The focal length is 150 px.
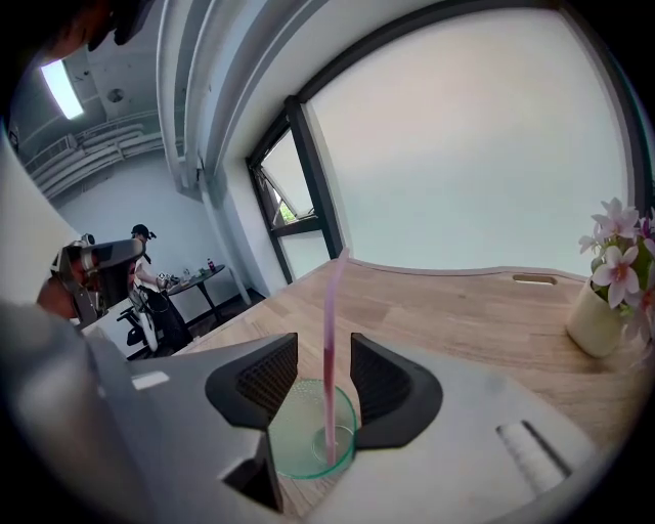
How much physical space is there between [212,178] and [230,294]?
182.0 cm

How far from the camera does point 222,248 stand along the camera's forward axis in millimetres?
1852

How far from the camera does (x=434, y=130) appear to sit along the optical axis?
1.482 ft

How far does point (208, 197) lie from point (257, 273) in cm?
123.1

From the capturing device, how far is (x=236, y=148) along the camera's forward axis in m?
1.129

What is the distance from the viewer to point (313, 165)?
88.0 centimetres

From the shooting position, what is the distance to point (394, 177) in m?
0.673

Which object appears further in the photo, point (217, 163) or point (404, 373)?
point (217, 163)

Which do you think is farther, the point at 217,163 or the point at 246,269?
the point at 246,269

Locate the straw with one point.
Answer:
(330, 329)

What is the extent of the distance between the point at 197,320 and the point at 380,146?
3.219 m

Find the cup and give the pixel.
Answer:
(300, 443)

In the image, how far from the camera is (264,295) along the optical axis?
1.987 metres

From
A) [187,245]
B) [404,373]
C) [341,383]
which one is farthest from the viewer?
[187,245]

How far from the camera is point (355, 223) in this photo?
3.166 feet

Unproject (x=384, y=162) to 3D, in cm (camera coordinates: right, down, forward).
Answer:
(28.5, -48.4, 67.1)

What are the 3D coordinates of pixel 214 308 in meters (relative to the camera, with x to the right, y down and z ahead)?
(-1.515, 0.661, 1.775)

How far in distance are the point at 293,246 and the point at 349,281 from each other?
119.3cm

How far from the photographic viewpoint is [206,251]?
2.047m
